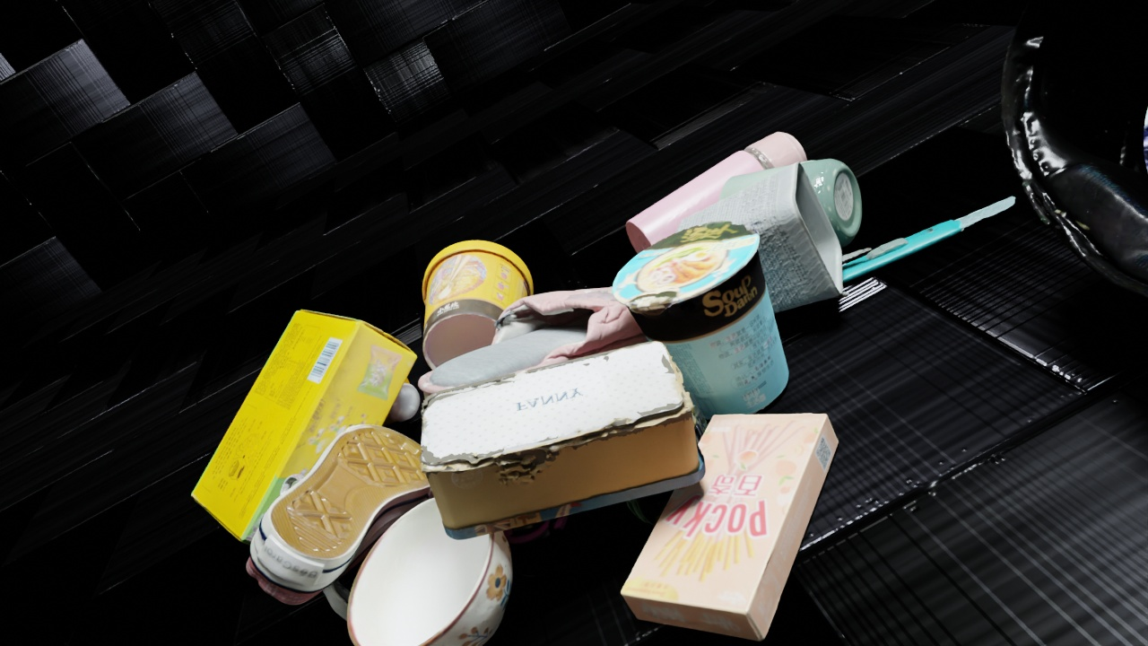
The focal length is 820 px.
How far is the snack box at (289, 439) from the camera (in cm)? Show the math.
Opposite edges: (366, 321), (238, 540)
Actual size ≈ 23.6 cm
Apparent size = √((366 - 238)² + (540 - 321)²) = 254 px
Depth = focal length × actual size / apparent size = 820 × 23.6 / 254 = 76.2 cm
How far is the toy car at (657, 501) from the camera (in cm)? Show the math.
Opposite edges: (707, 420), (635, 517)
Actual size ≈ 8.3 cm
Apparent size = √((707 - 635)² + (517 - 420)²) = 121 px
Depth = focal length × actual size / apparent size = 820 × 8.3 / 121 = 56.2 cm
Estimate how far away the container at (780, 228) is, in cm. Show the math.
Opposite edges: (762, 171), (838, 296)
Actual size ≈ 11.8 cm
Apparent size = √((838 - 762)² + (296 - 171)²) = 146 px
Depth = focal length × actual size / apparent size = 820 × 11.8 / 146 = 66.3 cm
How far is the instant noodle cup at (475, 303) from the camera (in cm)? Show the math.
Opposite edges: (462, 241), (462, 354)
Actual size ≈ 11.7 cm
Apparent size = 354 - 241 = 113 px
Depth = focal length × actual size / apparent size = 820 × 11.7 / 113 = 84.9 cm
